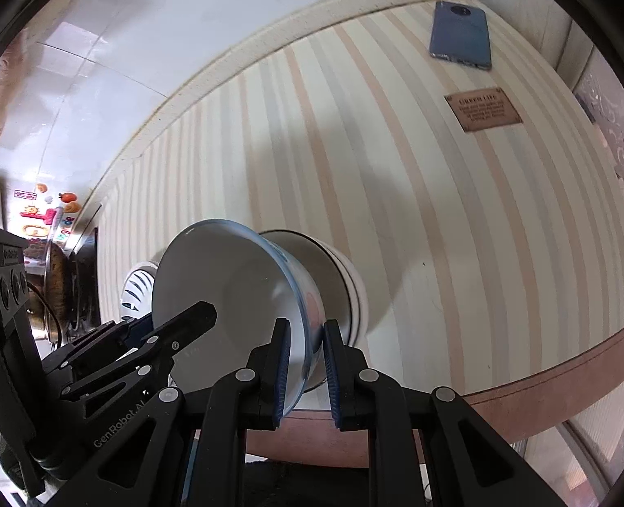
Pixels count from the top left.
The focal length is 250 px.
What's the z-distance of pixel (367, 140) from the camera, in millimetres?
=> 225
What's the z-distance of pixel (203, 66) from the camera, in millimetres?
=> 295
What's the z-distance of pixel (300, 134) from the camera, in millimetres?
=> 256
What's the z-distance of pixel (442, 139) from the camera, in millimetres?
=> 194
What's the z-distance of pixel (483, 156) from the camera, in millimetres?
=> 177
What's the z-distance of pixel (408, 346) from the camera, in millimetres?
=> 194
